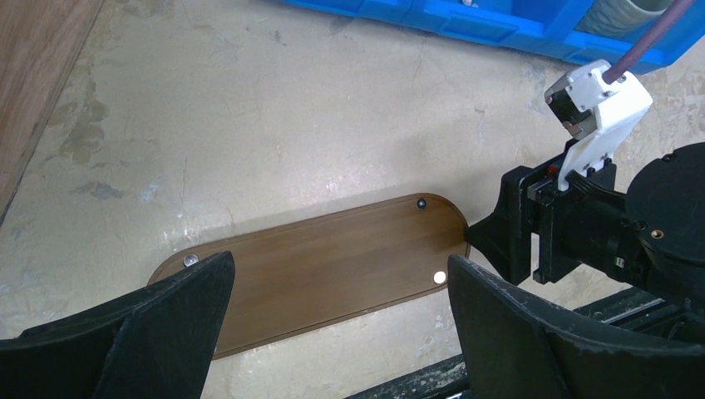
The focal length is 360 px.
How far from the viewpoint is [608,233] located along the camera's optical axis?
0.746 feet

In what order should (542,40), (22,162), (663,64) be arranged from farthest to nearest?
(663,64), (542,40), (22,162)

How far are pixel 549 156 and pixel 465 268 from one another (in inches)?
14.12

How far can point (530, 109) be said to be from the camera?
0.414 meters

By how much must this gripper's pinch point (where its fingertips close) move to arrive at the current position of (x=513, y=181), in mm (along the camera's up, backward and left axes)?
(38, -105, -118)

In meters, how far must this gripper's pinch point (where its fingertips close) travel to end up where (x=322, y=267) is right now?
0.191

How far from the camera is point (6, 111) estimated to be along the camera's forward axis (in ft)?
0.956

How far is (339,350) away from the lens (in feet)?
1.194

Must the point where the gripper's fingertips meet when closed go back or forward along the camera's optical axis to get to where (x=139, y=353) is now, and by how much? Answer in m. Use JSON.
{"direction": "back", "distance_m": 0.065}

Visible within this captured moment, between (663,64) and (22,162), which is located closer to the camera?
(22,162)

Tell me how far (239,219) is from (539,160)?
0.339m

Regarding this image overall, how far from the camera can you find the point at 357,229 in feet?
1.122

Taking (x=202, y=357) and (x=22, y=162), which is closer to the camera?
(x=202, y=357)

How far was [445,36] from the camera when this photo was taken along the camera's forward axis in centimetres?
39.1

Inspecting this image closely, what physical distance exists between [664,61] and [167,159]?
1.731 ft

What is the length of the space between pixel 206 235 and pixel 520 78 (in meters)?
0.381

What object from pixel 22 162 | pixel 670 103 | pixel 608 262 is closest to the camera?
pixel 608 262

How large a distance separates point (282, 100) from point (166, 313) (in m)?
0.289

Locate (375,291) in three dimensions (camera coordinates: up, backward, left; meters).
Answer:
(-0.087, -0.346, -0.018)

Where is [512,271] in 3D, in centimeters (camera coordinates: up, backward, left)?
(-5.8, -29.3, -12.7)

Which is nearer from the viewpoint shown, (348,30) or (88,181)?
(88,181)

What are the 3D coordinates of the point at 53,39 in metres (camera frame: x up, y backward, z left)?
(0.136, -0.300, 0.256)

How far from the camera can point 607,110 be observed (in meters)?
0.206

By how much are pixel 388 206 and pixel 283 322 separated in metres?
0.146

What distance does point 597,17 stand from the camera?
36.3cm

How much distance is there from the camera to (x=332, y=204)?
14.28 inches

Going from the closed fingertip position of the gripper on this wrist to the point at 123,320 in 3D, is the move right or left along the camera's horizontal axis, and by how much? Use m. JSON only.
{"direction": "left", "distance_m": 0.045}
